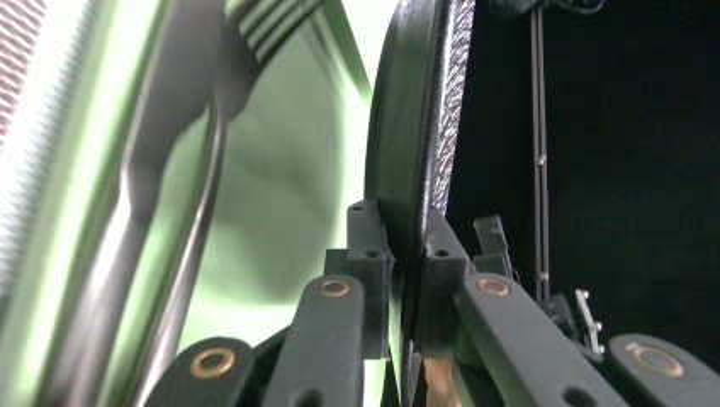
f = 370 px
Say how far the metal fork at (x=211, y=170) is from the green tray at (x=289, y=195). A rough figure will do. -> Approximately 6 cm.
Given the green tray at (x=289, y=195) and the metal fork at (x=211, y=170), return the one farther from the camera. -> The green tray.
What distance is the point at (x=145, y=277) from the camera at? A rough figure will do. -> Approximately 9 cm.
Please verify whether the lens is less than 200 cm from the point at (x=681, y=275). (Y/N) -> Y.
